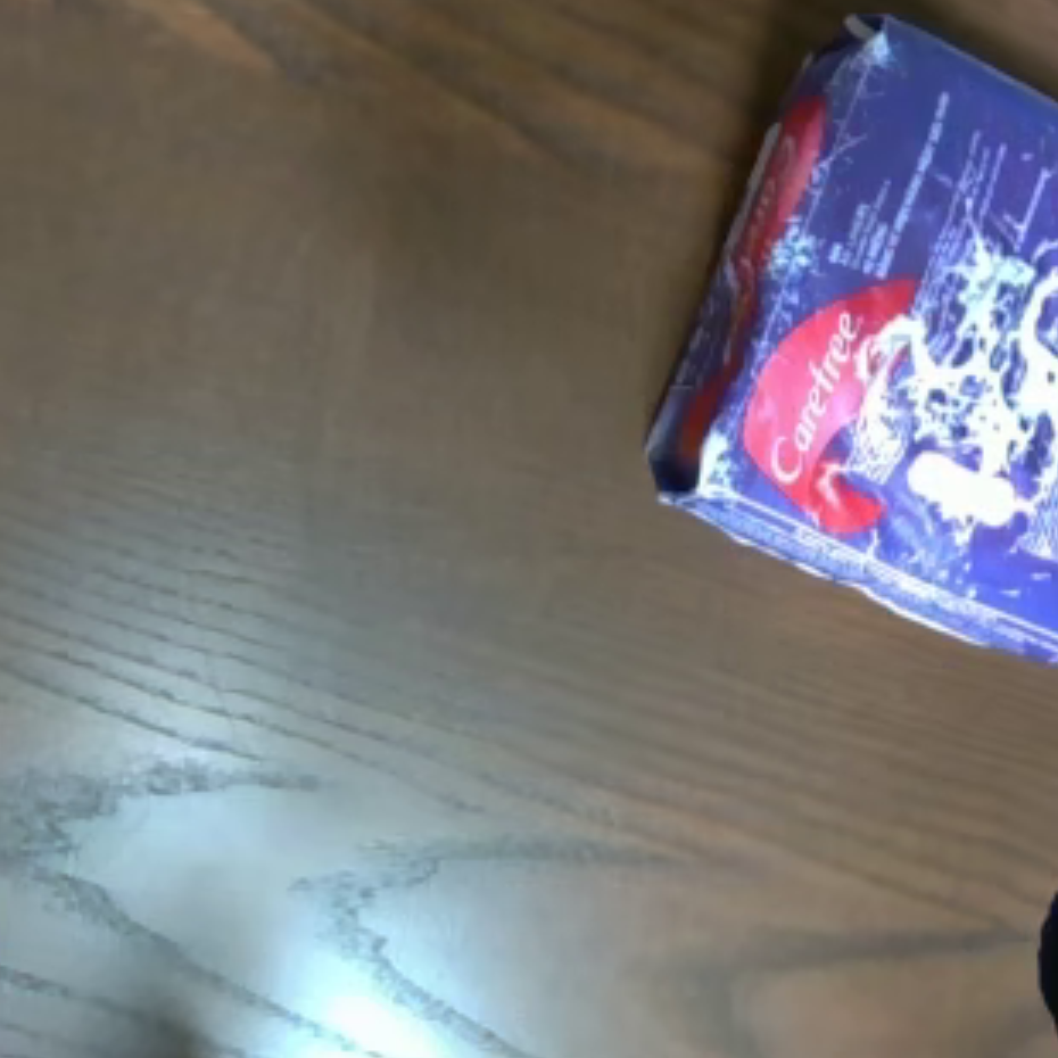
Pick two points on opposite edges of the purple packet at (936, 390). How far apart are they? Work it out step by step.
Physical size: about 12.5 cm
Opposite edges: (857, 589), (1051, 104)
Size in the image = sqrt((1051 - 857)^2 + (589 - 104)^2) = 522 px
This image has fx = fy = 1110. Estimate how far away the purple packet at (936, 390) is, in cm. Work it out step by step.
Distance = focal length * physical size / size in the image = 1110 * 12.5 / 522 = 26.6 cm
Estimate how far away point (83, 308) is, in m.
0.292
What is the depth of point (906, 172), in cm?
25.5
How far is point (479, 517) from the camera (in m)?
0.311
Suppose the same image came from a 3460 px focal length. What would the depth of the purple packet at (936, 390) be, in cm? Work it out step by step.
Distance = focal length * physical size / size in the image = 3460 * 12.5 / 522 = 82.9 cm
